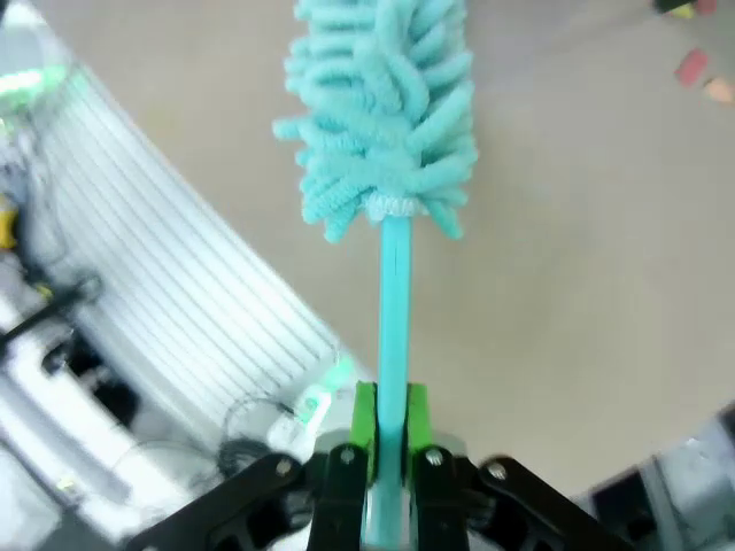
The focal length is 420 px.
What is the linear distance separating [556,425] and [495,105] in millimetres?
303

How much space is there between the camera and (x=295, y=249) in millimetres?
362

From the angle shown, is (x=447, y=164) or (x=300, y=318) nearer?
(x=447, y=164)

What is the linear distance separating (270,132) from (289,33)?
0.08 meters

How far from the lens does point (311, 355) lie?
58.3 cm

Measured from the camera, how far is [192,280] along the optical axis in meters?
0.57

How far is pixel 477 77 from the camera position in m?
0.26

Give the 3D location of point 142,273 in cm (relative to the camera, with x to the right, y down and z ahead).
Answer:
(-33.6, -2.2, 59.3)

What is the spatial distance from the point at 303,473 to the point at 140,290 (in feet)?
2.01

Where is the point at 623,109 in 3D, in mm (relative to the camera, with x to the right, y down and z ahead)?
(186, -126, 236)

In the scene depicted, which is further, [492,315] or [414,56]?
[492,315]

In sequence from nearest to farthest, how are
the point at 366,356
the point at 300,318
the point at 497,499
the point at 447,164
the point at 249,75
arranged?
the point at 497,499
the point at 447,164
the point at 249,75
the point at 366,356
the point at 300,318

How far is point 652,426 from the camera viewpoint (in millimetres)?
341

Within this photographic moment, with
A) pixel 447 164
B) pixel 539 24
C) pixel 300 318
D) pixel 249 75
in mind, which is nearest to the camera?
pixel 447 164

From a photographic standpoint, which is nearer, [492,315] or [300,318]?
[492,315]

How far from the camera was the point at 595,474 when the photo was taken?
15.28 inches

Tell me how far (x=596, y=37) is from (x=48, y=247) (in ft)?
2.74

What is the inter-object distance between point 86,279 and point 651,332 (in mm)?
809

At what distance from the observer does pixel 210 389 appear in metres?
0.68

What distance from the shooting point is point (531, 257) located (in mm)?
307

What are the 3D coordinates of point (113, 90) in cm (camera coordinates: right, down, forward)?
(-24.7, -19.8, 33.7)

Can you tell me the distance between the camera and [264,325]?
57.9cm

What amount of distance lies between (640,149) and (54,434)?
3.321 ft
